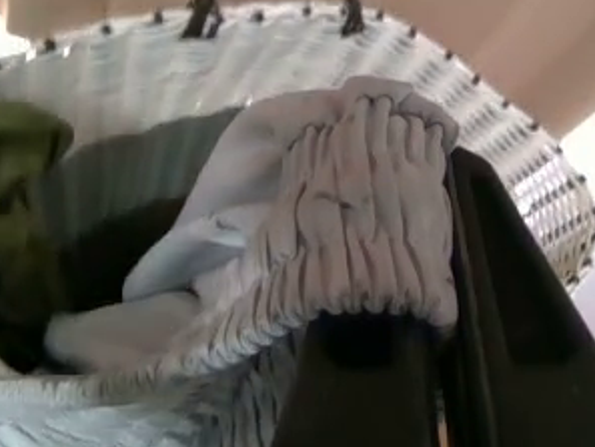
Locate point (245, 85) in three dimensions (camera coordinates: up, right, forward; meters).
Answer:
(0.109, -0.039, 0.519)

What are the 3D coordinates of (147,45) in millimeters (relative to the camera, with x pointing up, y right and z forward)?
(115, -95, 430)

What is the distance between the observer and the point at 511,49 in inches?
29.77

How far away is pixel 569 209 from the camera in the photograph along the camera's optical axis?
52.2cm

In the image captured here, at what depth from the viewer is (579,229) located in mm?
512

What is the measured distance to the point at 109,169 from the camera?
516 mm

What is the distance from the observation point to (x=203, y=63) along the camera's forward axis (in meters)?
0.474

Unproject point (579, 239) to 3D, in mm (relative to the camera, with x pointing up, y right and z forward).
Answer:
(-13, 229, 508)

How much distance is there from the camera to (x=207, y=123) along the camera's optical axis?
0.541m

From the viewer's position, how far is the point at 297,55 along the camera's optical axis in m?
0.503

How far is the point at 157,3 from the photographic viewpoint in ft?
2.754

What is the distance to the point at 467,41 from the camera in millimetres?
762
